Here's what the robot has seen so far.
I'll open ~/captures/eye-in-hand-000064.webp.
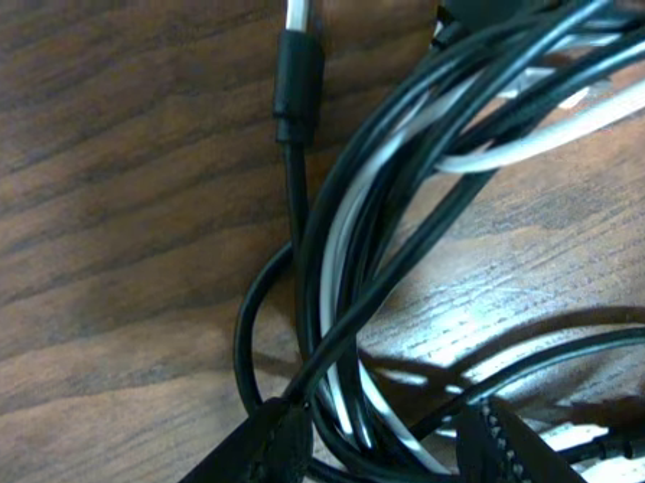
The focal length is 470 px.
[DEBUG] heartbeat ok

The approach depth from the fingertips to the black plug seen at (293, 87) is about 36 mm.
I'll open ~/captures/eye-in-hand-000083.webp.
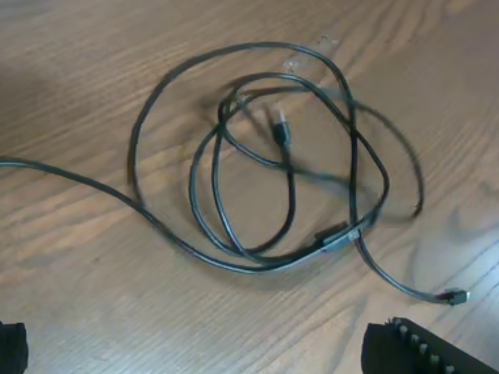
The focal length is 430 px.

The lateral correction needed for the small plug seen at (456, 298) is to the right.
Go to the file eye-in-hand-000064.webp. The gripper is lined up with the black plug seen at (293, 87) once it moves 19 mm to the left and 61 mm up.
